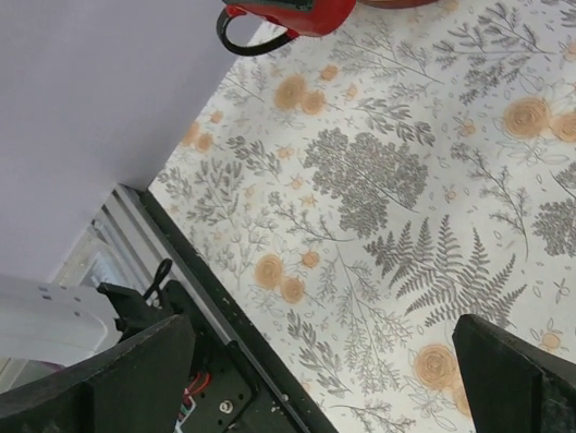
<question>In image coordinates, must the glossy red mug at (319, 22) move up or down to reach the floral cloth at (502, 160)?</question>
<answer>Down</answer>
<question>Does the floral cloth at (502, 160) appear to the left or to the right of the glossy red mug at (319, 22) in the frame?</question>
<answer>Right</answer>
